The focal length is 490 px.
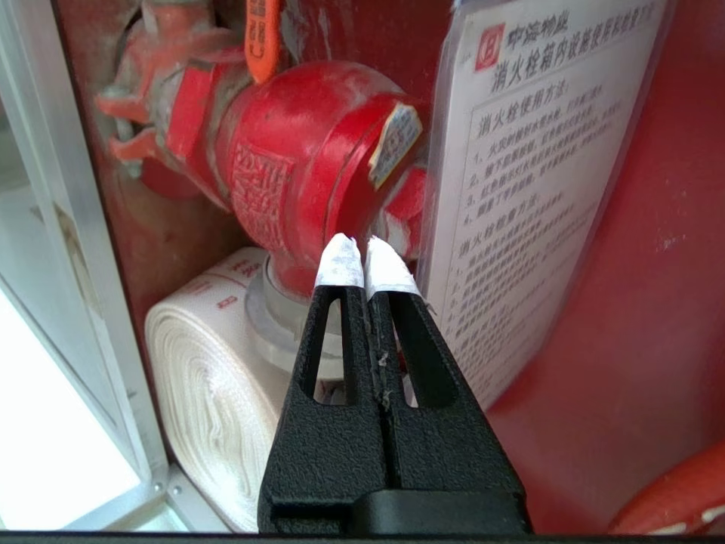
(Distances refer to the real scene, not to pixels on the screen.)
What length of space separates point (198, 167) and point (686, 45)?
0.720 feet

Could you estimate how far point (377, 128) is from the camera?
0.195 metres

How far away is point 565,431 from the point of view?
0.321 meters

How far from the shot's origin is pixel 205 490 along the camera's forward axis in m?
0.501

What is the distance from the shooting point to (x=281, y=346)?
0.873ft

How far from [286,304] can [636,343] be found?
0.593 feet

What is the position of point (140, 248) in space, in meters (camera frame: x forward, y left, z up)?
(0.365, 0.170, 0.018)

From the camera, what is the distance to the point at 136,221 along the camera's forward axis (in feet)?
1.154

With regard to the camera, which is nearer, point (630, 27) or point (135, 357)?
point (630, 27)

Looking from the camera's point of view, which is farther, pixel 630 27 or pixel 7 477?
pixel 7 477

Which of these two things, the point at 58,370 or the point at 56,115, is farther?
the point at 58,370

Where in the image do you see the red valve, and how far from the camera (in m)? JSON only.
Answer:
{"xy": [294, 159], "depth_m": 0.202}

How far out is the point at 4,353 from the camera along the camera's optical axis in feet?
2.358

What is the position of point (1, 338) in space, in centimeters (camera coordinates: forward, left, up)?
(74.3, 57.8, -10.7)

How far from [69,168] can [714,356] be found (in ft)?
1.192

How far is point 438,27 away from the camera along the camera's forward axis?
0.252 m

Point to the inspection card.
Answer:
(536, 174)

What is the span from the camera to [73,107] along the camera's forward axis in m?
0.282

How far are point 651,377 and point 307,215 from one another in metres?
0.197
